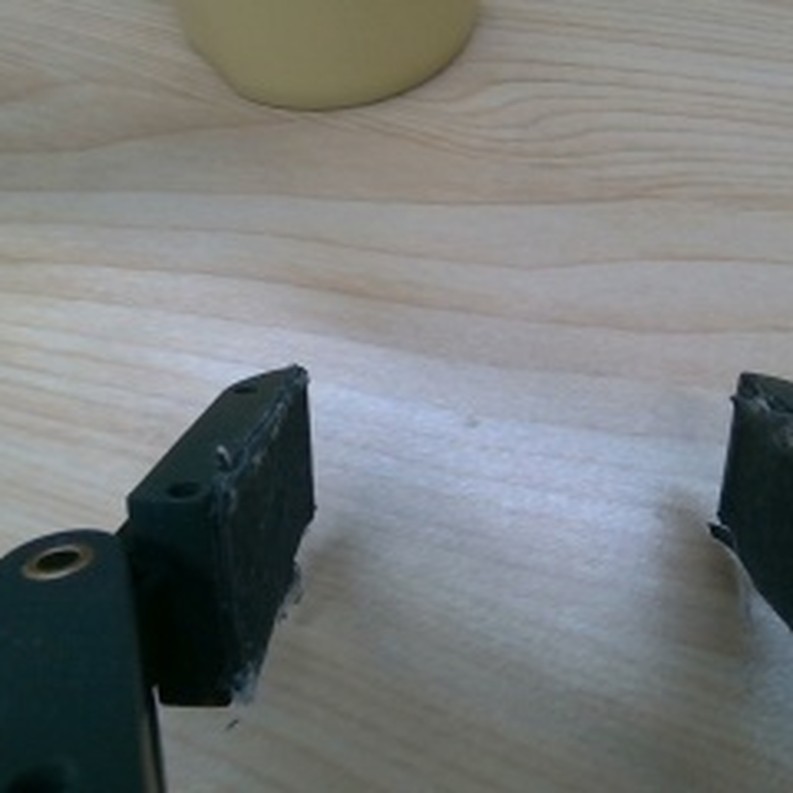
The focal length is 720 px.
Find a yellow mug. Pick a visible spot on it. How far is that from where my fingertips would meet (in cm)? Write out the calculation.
Where the fingertips would meet: pixel (517, 451), depth ≈ 11.2 cm
Yellow mug: pixel (305, 54), depth ≈ 14.6 cm
Forward = object depth - fingertip depth = 14.6 - 11.2 = 3.4 cm
Right of the fingertips ≈ -4.0 cm
Down from the fingertips ≈ -7.8 cm
Total distance = sqrt(forward^2 + right^2 + down^2) = sqrt(3.4^2 + (-4.0)^2 + (-7.8)^2) = 9.4 cm
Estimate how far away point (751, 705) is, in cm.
9.8
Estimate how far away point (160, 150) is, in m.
0.15
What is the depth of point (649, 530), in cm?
11.1
